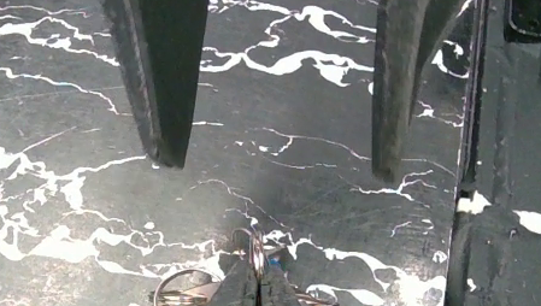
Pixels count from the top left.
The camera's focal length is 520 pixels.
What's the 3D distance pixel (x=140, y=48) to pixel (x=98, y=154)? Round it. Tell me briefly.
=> Somewhere around 7in.
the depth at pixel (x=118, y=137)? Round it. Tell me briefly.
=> I'd estimate 11in.
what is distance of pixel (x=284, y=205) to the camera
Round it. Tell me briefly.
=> 10in or so.
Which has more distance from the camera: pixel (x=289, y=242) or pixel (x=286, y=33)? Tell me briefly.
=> It would be pixel (x=286, y=33).
